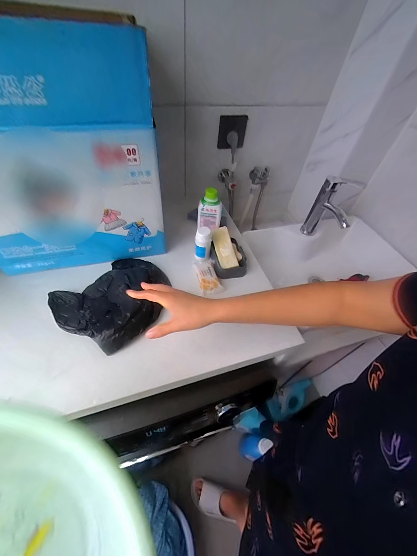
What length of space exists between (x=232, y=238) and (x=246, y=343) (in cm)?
29.9

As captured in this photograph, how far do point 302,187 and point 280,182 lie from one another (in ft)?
0.302

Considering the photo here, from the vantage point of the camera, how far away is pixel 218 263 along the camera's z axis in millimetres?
608

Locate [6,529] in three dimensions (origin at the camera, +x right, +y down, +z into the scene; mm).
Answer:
(-232, 288, 268)

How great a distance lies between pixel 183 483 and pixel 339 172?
136.7 centimetres

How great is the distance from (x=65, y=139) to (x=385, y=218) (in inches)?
34.35

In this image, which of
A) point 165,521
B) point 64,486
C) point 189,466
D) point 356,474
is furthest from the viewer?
point 189,466

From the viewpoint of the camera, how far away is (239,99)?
80.1 centimetres

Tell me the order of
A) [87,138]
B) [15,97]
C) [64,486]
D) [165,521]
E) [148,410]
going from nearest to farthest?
[64,486] → [15,97] → [87,138] → [148,410] → [165,521]

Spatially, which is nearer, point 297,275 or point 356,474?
point 356,474

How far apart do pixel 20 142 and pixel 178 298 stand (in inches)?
14.23

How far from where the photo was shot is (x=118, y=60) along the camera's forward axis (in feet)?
1.081

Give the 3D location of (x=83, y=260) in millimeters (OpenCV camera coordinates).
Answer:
(-316, -45, 589)

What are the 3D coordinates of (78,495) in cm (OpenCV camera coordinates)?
(-16.5, 27.5, 29.6)

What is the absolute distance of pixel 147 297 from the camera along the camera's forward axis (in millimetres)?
404

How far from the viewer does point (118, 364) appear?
0.447 meters

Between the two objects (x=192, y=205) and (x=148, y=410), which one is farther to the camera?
(x=192, y=205)

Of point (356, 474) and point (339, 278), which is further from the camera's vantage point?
point (339, 278)

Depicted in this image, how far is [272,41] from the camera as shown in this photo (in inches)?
18.31

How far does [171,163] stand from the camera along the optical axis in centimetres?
77.0

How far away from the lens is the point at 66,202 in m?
0.473

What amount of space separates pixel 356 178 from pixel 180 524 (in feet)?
4.612

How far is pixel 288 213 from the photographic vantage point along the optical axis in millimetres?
1005
